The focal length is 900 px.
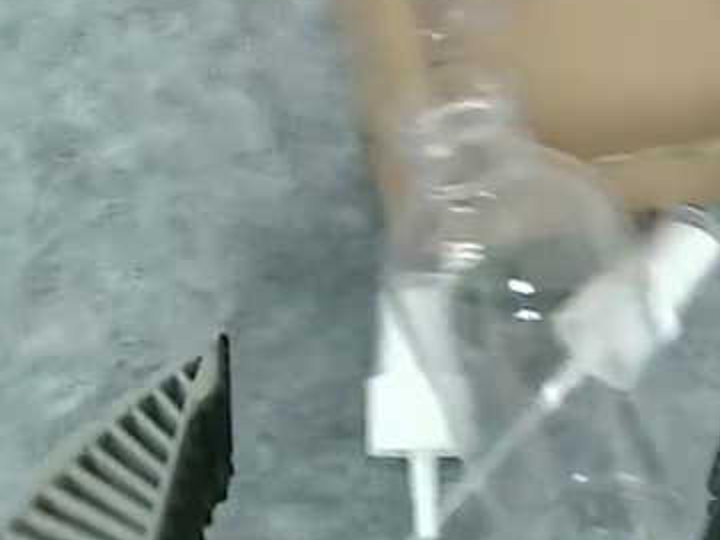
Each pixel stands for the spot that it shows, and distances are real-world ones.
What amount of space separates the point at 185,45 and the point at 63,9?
0.03 meters

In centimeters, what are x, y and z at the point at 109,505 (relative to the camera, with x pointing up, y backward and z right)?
(-2.6, -9.8, -2.7)

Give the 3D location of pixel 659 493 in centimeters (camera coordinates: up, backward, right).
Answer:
(-4.8, -19.7, 6.4)

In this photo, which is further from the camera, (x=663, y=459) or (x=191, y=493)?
(x=663, y=459)

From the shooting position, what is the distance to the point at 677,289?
201mm

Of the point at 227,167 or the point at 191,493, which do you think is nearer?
the point at 191,493

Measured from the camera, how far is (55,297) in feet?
0.64

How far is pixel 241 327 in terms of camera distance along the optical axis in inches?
7.73

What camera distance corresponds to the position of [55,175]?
201 mm

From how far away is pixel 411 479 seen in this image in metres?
0.19

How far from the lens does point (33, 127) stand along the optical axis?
0.666 feet

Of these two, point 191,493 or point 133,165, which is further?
point 133,165

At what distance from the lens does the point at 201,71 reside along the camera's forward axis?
209 millimetres

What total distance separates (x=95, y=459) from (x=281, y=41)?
133mm

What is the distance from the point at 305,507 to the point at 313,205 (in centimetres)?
6.6

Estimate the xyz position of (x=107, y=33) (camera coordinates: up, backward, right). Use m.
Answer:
(0.055, -0.209, -0.059)

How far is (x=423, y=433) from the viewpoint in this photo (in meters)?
0.19

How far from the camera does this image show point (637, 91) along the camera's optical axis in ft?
0.82

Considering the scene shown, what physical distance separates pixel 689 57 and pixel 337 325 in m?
0.13

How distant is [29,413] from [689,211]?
15.4 cm

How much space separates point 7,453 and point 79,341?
0.03 meters
